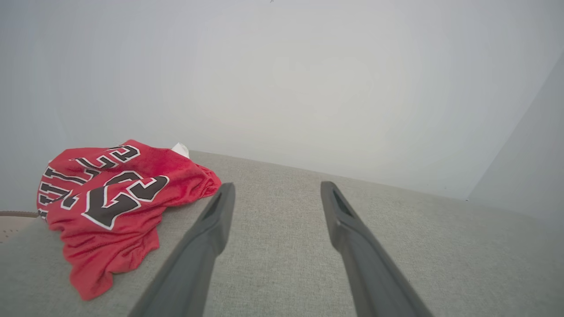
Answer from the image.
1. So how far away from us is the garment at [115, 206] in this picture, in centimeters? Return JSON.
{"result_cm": 21.9}
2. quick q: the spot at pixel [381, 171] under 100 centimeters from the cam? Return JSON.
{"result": true}
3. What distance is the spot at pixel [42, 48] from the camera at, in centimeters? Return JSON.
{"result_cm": 52.5}
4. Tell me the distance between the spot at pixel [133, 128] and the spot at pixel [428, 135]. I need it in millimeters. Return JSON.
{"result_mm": 857}
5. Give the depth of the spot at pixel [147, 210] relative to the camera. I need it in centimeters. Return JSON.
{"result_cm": 25.1}
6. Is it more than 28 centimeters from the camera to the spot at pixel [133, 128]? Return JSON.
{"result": true}
